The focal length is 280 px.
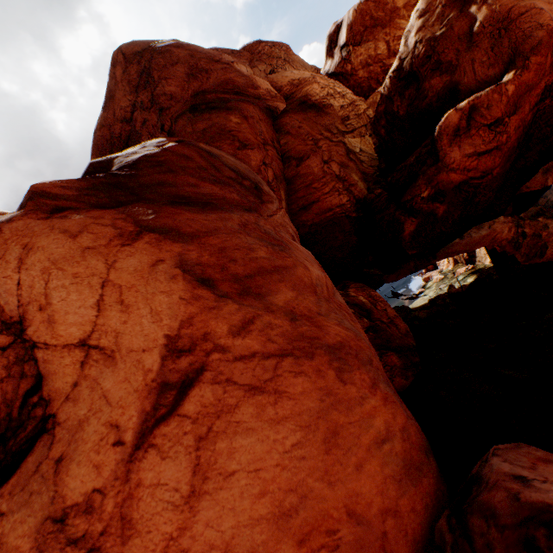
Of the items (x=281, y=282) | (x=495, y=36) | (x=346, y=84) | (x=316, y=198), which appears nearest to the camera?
(x=281, y=282)

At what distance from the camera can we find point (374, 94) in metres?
25.7

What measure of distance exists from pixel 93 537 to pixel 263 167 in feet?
59.9

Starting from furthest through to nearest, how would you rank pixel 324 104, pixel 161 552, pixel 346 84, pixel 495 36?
pixel 346 84, pixel 324 104, pixel 495 36, pixel 161 552

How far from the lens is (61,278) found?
268 inches

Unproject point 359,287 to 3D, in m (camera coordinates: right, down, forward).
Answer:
(5.47, 0.71, 18.12)

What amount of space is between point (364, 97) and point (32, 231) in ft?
111

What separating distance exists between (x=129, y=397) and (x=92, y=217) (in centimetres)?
513

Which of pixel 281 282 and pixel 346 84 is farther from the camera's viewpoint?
pixel 346 84

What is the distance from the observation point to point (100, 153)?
90.3ft

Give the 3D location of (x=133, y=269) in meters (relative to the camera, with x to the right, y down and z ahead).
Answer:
(-3.68, -0.19, 7.12)

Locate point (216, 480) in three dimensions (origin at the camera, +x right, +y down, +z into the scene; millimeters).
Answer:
(-1168, 3975, 5379)

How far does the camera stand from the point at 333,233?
20172 mm

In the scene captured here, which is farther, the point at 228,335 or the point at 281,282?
the point at 281,282

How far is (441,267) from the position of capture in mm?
52438

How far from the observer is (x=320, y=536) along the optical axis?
556 centimetres

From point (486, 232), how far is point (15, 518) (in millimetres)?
22722

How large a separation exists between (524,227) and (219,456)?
21.0 m

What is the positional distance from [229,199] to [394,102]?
45.9 ft

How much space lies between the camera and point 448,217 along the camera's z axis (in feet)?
52.0

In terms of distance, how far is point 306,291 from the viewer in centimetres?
886

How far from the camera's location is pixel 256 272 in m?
8.06
